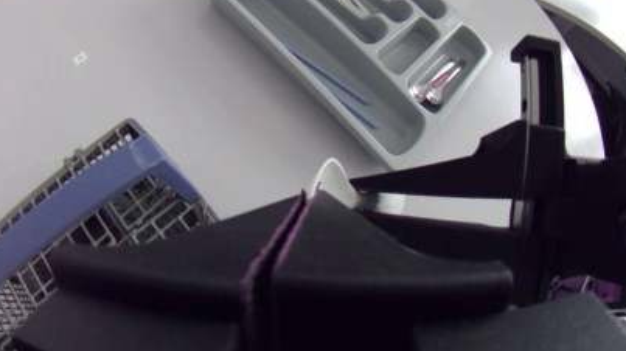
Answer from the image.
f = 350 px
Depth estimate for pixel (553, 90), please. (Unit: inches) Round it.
about 5in
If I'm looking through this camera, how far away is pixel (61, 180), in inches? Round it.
about 9in
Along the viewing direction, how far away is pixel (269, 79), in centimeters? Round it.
about 41cm
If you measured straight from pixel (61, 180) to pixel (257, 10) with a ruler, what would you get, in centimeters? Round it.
about 34cm
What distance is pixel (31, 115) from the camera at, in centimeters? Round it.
about 33cm
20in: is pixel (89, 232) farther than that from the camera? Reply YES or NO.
NO
